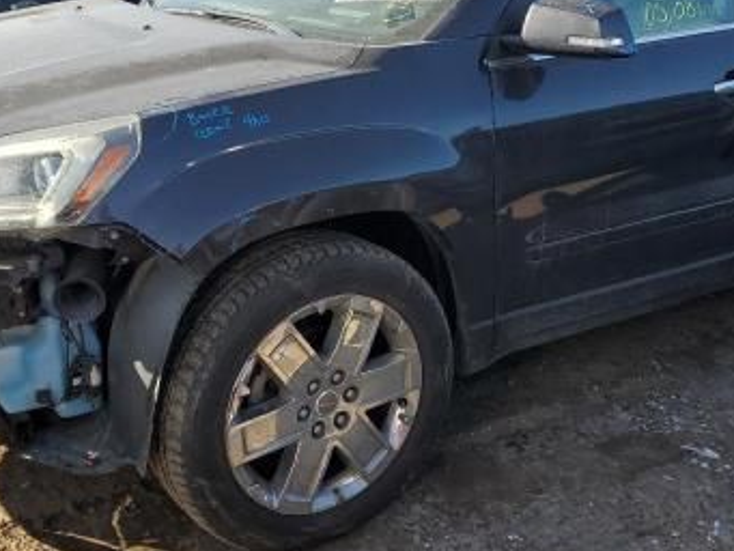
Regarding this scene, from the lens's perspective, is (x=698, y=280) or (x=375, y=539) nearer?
(x=375, y=539)

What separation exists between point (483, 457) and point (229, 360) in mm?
1129

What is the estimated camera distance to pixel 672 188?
3468 millimetres

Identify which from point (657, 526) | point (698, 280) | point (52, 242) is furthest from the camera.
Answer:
point (698, 280)

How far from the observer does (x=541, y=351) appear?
4224 mm

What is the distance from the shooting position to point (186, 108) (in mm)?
2636

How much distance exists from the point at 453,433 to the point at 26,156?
1697 millimetres

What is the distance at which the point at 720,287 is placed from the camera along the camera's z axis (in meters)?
3.82

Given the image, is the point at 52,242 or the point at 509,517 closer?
the point at 52,242

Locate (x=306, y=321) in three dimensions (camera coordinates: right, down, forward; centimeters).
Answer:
(-16, 12, 288)

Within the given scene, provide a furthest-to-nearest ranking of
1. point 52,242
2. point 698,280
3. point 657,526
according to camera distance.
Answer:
1. point 698,280
2. point 657,526
3. point 52,242

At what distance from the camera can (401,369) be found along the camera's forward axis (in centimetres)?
300

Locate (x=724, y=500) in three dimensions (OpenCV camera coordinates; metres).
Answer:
(1.08, 0.68, 3.26)

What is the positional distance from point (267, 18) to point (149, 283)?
43.9 inches

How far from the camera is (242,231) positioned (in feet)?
8.65

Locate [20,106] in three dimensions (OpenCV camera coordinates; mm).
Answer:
(-875, -430, 2806)

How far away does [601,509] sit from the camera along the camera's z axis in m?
3.21

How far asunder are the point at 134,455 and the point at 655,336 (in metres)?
2.42

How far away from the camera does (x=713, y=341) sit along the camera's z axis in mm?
4370

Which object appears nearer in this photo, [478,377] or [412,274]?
[412,274]

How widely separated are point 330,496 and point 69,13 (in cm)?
194

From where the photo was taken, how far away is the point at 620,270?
3458 mm

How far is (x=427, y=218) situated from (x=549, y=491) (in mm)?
958
